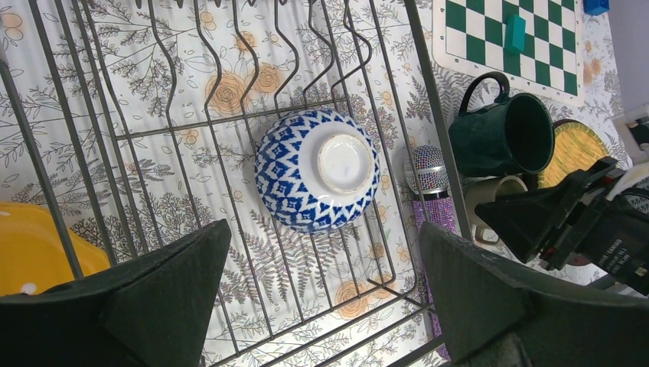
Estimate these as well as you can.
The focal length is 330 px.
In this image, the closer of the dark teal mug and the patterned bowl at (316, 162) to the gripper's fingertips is the patterned bowl.
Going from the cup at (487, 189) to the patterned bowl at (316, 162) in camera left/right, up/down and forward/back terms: 197 millimeters left, 21 millimeters up and 131 millimeters back.
